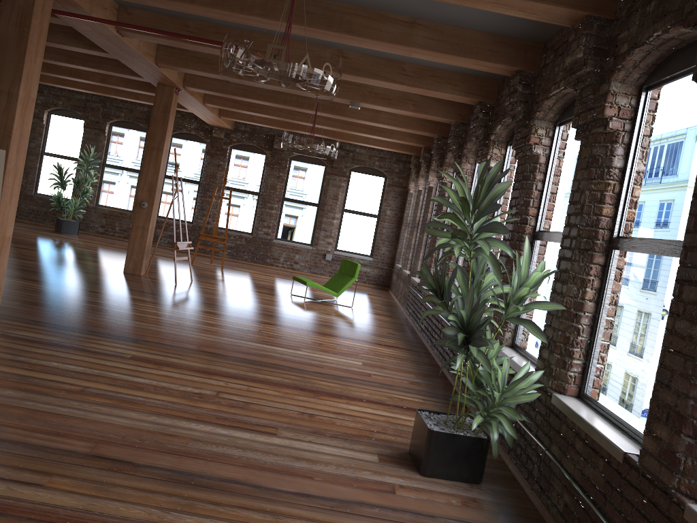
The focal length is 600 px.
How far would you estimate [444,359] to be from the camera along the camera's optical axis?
7140 mm

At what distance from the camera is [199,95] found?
10.8 metres

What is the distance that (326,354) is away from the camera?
6.73 metres

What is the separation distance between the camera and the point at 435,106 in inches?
326

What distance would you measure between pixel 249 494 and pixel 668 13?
11.1 ft

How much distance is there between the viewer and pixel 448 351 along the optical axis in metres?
7.03

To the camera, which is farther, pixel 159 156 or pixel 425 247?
pixel 425 247

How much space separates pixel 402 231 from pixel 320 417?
9.80 meters

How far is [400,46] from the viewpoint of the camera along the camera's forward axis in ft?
17.6

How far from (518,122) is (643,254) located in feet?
7.98

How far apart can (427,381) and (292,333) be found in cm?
193

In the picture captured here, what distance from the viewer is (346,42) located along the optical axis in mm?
5545

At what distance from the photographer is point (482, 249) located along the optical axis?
3.80 metres

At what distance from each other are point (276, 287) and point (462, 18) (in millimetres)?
7233

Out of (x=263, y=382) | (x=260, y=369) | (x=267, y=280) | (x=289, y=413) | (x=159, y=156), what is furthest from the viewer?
(x=267, y=280)

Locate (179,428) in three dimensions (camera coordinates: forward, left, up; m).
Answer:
(3.90, 1.09, -1.26)

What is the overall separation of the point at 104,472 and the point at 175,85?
7400 millimetres

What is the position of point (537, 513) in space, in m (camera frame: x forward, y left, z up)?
(3.64, -1.14, -1.69)

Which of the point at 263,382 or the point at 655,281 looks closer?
the point at 655,281

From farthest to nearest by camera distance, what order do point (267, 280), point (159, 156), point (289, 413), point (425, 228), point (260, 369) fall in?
point (267, 280) → point (425, 228) → point (159, 156) → point (260, 369) → point (289, 413)

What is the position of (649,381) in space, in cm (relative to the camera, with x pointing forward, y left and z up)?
(311, -155, -76)

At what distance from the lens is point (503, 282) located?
541 cm

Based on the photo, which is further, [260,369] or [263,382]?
[260,369]
